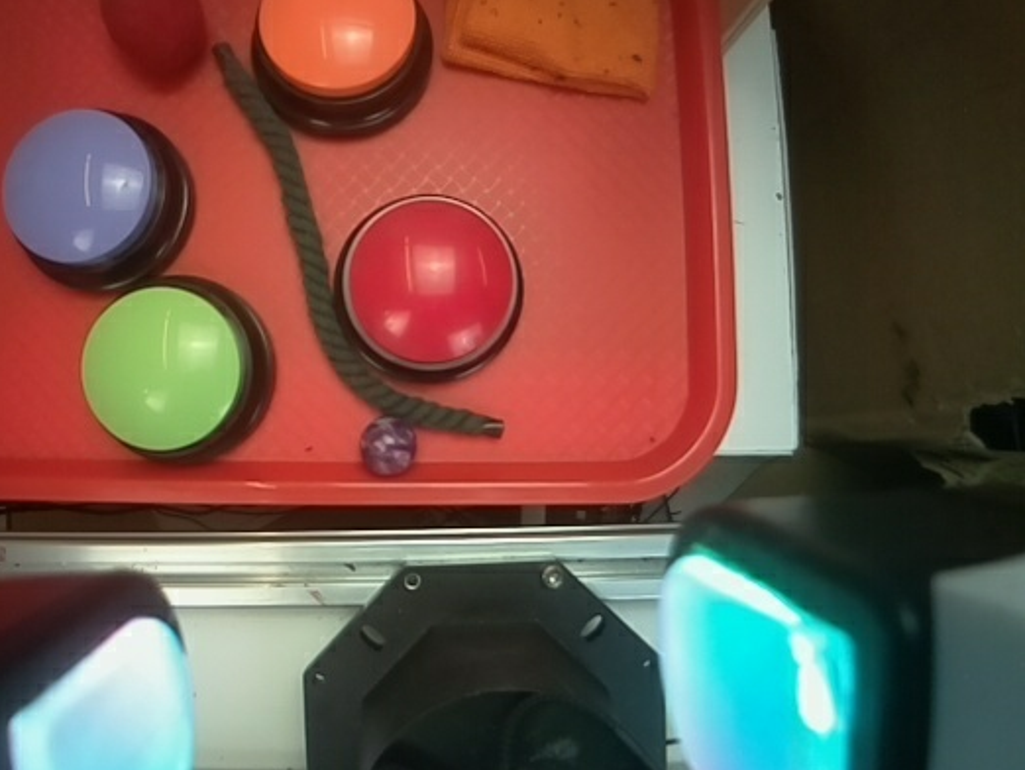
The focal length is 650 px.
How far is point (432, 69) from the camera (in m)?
0.312
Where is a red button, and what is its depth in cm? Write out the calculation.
Location: (429, 281)
Opposite edges: (338, 287), (521, 287)
Size in the image = 521 - 338 = 183 px
Real size: about 8.0 cm
Depth = focal length * real size / size in the image = 650 * 8.0 / 183 = 28.4 cm
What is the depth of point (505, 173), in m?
0.310
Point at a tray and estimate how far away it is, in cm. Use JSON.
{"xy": [619, 254], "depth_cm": 31.0}
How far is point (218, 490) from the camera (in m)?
0.289
